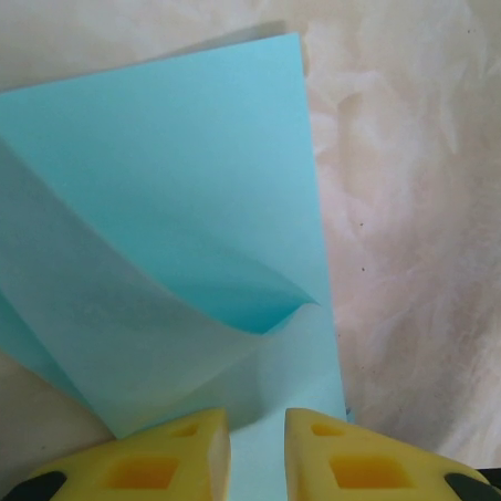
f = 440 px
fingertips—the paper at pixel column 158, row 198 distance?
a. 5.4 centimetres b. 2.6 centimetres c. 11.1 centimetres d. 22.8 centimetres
a. 5.4 centimetres
